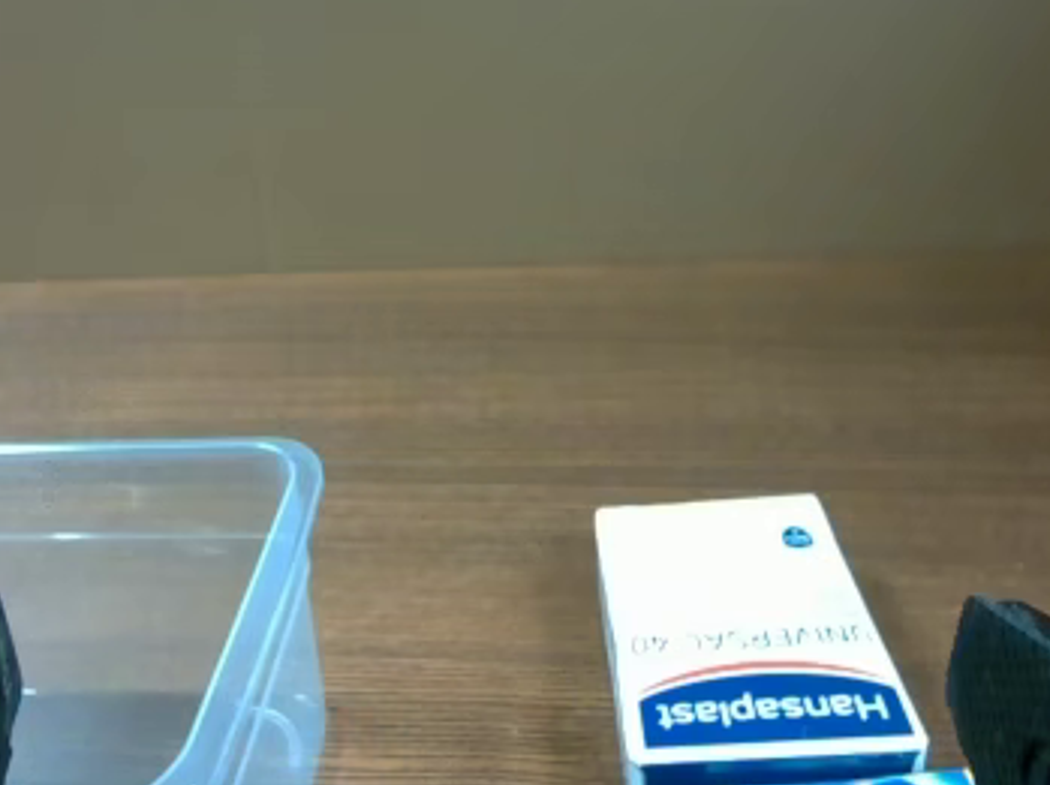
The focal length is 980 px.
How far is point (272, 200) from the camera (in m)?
0.629
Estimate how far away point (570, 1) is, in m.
0.563
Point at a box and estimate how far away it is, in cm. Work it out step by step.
Pixel: (753, 678)
Edges: (610, 671), (876, 638)
Apparent size = √((876 - 610)² + (671 - 638)²) = 268 px
Physical size ≈ 8.0 cm
Distance from the camera = focal length · physical size / apparent size = 980 · 8.0 / 268 = 29.3 cm
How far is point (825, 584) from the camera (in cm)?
30.9
